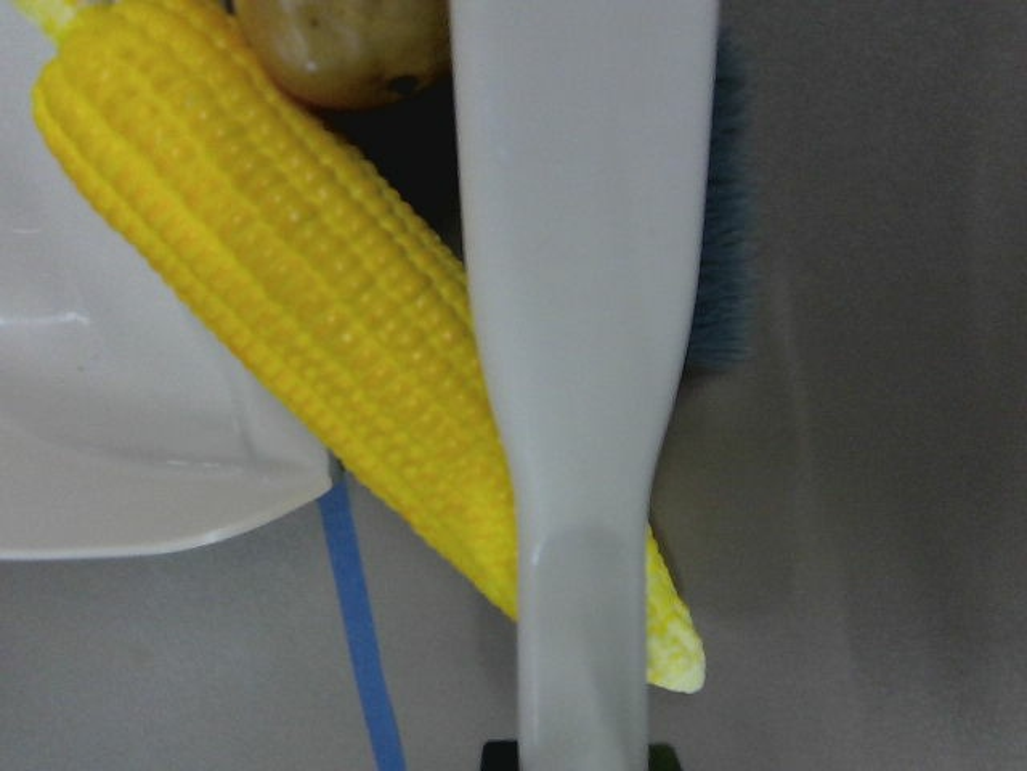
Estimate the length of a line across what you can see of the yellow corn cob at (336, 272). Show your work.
Physical span ≈ 4.6 cm
Endpoints: (242, 362), (406, 206)
Apparent span = √((406 − 242)² + (362 − 206)²) = 226 px
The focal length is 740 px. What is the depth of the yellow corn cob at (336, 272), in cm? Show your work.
Distance from the camera = focal length × physical span / apparent span = 740 × 4.6 / 226 = 15.1 cm
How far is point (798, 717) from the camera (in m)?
0.183
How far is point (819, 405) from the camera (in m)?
0.163
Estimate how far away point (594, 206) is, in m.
0.117
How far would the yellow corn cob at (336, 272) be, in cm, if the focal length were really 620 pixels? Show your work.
Distance from the camera = focal length × physical span / apparent span = 620 × 4.6 / 226 = 12.6 cm
